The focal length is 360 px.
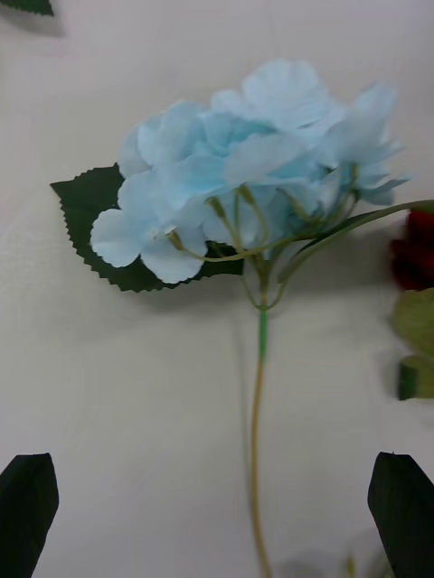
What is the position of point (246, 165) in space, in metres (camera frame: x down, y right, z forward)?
(-0.049, 0.012, 0.140)

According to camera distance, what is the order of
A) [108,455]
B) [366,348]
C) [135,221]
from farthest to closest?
1. [366,348]
2. [108,455]
3. [135,221]

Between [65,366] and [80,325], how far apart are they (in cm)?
2.5

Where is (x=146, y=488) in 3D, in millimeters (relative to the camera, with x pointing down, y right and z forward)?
(119, -41, 209)

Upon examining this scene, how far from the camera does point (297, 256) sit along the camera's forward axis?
0.214 metres

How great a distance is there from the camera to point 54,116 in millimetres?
206

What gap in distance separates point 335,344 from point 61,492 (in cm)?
18.9

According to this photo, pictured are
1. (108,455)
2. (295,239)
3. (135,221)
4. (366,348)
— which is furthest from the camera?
(366,348)

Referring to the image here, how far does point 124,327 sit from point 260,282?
0.279 feet

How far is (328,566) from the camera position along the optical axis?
0.749 feet

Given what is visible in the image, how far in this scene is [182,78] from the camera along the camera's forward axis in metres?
0.220

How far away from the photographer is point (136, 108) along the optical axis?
0.703 ft

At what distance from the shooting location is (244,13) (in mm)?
228

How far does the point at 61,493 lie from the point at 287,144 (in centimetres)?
21.9

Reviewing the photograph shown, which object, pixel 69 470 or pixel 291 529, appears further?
pixel 291 529

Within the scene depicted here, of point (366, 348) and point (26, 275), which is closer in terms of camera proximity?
point (26, 275)

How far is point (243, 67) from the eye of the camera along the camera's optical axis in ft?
0.746

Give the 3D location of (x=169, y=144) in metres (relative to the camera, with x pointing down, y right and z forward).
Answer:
(-0.059, -0.019, 0.144)

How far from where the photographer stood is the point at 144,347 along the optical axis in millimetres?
211

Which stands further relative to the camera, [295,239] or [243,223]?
[295,239]

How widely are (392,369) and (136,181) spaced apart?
8.07 inches

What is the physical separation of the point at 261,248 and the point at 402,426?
0.169m

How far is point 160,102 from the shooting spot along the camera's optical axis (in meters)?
0.217
